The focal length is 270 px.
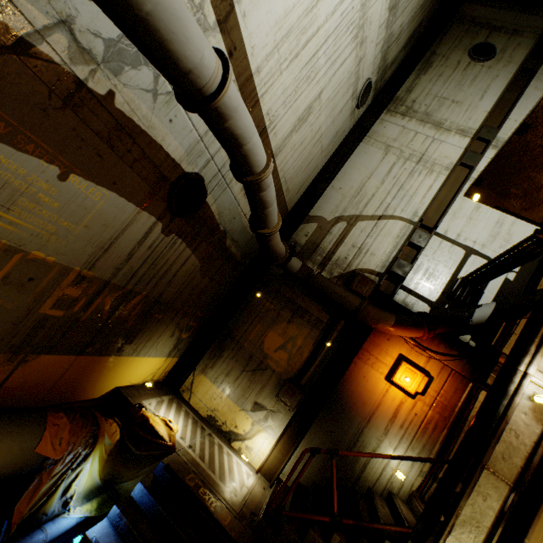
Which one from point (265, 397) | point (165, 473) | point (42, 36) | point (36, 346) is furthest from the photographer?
point (265, 397)

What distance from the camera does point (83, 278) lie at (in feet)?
12.9

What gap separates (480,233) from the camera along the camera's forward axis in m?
7.45

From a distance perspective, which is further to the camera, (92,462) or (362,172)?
(362,172)

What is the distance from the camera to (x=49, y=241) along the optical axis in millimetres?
3293

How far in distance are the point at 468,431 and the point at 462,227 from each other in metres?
5.41

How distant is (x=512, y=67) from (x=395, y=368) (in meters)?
10.5

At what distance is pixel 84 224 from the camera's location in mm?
3525

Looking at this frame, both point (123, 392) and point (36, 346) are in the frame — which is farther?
point (123, 392)

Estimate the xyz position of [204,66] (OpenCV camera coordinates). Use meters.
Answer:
(-0.59, -1.80, 2.38)

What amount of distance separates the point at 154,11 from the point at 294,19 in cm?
383

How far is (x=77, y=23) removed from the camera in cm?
249

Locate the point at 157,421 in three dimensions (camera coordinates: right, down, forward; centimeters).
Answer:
(-244, 320, 580)

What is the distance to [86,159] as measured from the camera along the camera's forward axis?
124 inches

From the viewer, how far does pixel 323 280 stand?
711cm

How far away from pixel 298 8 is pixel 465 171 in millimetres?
6511

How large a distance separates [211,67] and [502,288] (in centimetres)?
817

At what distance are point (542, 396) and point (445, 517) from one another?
87.4 inches

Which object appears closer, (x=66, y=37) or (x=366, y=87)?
(x=66, y=37)

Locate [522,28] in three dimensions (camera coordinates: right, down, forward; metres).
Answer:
(8.55, -8.29, 9.26)

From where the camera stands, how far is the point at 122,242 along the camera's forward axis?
414 cm

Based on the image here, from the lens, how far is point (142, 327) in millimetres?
5652

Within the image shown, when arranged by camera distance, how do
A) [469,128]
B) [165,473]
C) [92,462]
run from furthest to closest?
[469,128] → [165,473] → [92,462]
